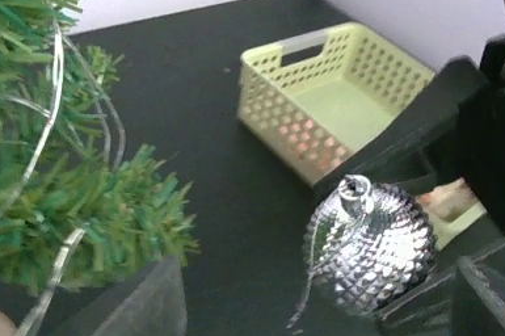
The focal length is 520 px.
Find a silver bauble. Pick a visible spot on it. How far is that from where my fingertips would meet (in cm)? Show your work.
Where the fingertips would meet: pixel (318, 290), depth ≈ 9.6 cm
Silver bauble: pixel (370, 240), depth ≈ 16.6 cm
Forward = object depth - fingertip depth = 16.6 - 9.6 = 7.0 cm
Right of the fingertips ≈ 1.7 cm
Down from the fingertips ≈ 0.8 cm
Total distance = √(forward² + right² + down²) = √(7.0² + 1.7² + 0.8²) = 7.2 cm
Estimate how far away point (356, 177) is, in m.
0.172
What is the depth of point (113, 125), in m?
0.542
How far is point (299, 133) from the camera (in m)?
0.534
